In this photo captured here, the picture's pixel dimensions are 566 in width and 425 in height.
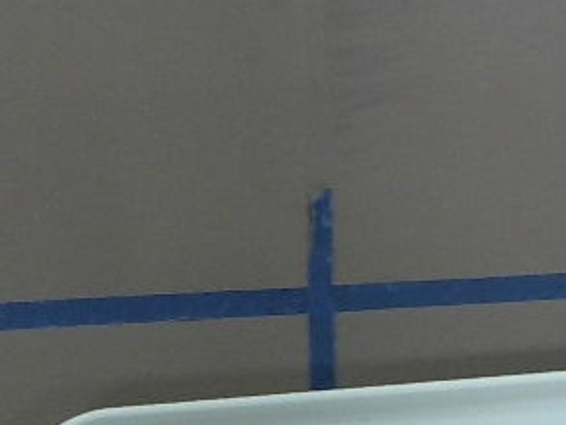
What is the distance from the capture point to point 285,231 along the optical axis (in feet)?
1.11

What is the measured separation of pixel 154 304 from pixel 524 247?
5.51 inches

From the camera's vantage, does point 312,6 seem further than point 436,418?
Yes

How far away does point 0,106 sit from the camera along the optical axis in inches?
13.49

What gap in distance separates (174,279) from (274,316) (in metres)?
0.04

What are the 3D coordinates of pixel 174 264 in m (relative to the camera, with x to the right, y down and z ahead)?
(-0.039, 0.019, 0.336)

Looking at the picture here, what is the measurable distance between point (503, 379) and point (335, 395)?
61mm

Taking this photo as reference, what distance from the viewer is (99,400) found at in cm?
32.9

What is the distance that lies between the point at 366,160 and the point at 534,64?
0.259ft

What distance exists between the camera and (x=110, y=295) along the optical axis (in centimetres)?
33.4

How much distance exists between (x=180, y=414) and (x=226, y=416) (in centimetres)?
1.6

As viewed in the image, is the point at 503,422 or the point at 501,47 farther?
the point at 501,47

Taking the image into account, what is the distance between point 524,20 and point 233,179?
5.23 inches

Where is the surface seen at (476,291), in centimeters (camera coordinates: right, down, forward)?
(7.3, 3.0, 33.6)

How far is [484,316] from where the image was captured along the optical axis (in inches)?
13.17

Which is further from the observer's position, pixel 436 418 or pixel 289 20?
pixel 289 20

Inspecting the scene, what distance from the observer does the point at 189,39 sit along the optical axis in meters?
0.35

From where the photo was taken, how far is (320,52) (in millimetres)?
347

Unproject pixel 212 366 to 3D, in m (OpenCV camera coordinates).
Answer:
(-0.025, 0.055, 0.331)

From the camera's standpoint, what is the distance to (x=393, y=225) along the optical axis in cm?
33.9

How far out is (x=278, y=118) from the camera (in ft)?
1.13
